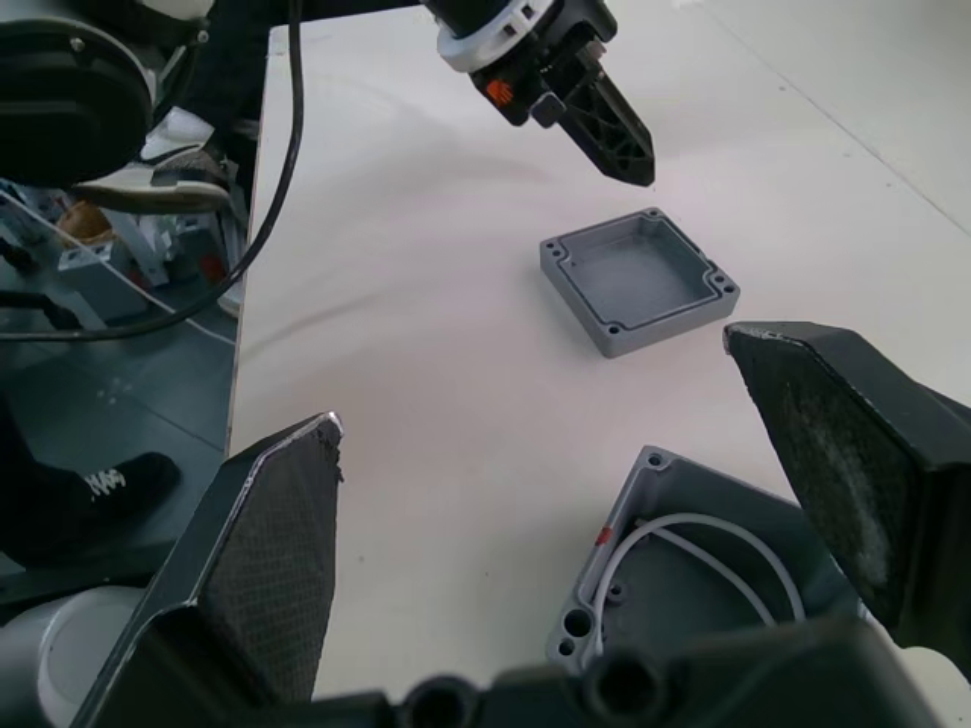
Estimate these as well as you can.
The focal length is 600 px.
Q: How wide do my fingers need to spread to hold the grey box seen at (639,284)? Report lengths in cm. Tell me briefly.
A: The estimated width of the grey box seen at (639,284) is 7.1 centimetres.
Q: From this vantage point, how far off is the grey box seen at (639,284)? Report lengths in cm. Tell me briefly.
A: Looking through the camera, the grey box seen at (639,284) is about 30.2 centimetres away.
